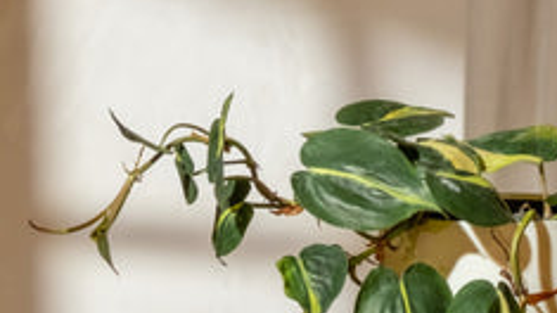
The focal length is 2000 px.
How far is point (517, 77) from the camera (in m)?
1.788
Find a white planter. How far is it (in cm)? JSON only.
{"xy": [546, 271], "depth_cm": 118.6}
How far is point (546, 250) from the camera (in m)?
1.183
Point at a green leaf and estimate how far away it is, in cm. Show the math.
Location: (359, 181)
Endpoints: (302, 160), (432, 205)
Apparent size = √((432 − 302)² + (205 − 160)²) = 138 px
Real size ≈ 7.8 cm
Distance = focal length × real size / apparent size = 2000 × 7.8 / 138 = 113.0 cm
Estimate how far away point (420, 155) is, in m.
1.156
